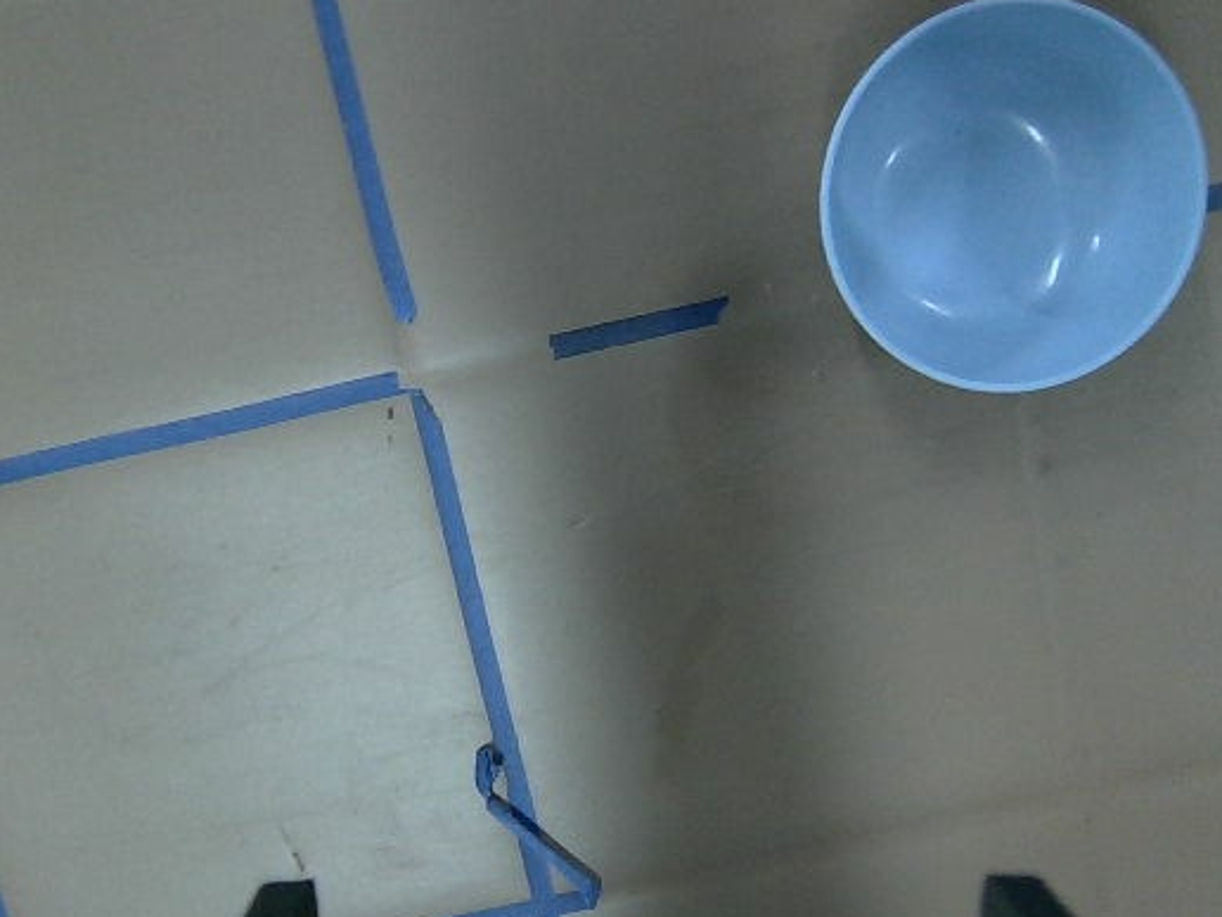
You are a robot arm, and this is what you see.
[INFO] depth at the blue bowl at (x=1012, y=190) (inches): 16.8
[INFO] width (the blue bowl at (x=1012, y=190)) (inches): 5.2
